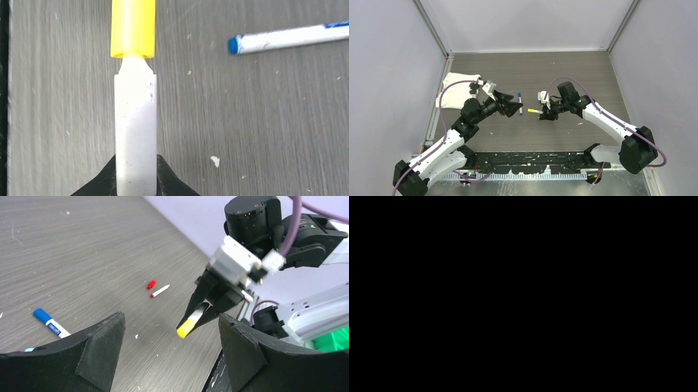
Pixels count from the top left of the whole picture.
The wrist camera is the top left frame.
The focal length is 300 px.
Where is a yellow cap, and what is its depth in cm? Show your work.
Pixel: (133, 3)
Edge pixels: (111, 6), (156, 7)
Size in pixels = √((156 - 111)² + (7 - 6)²) = 45 px
Actual size ≈ 1.2 cm
Distance from the camera = focal length · actual size / size in pixels = 300 · 1.2 / 45 = 8.0 cm
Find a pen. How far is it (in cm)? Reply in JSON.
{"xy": [135, 113], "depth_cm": 8.3}
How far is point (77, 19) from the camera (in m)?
0.289
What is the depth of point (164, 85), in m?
0.274
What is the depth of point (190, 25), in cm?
27.8
